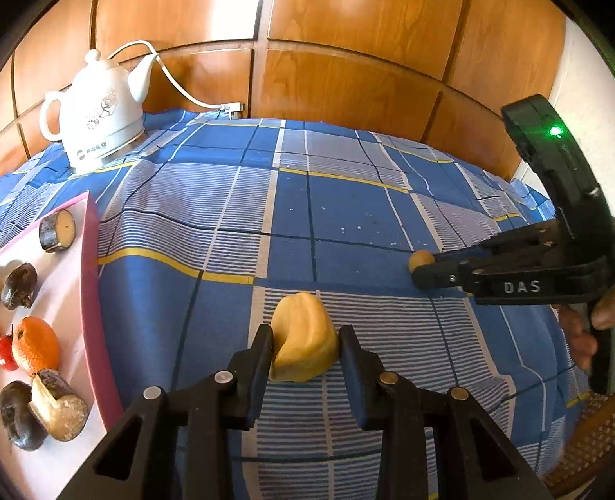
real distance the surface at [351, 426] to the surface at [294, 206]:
7.2 inches
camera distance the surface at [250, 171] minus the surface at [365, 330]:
4.3 inches
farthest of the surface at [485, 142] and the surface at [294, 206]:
The surface at [485, 142]
